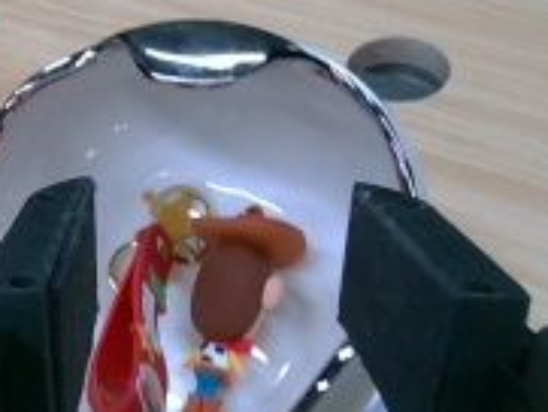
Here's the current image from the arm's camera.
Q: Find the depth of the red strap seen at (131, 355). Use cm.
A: 15.8 centimeters
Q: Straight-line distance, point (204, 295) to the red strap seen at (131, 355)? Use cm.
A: 6.0 centimeters
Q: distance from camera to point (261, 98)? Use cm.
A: 21.3 centimeters
